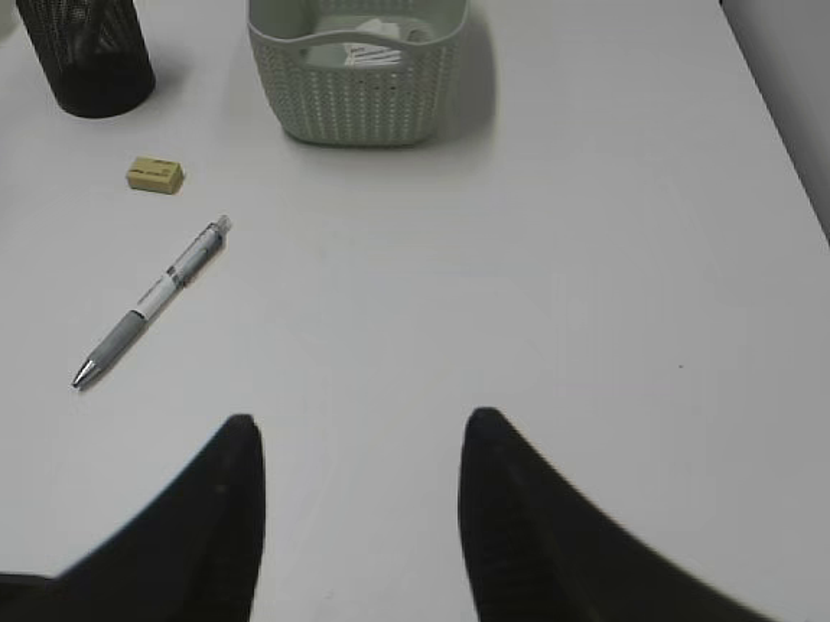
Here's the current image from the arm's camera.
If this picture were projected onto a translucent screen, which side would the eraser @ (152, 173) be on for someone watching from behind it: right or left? Right.
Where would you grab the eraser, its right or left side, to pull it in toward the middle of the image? Right.
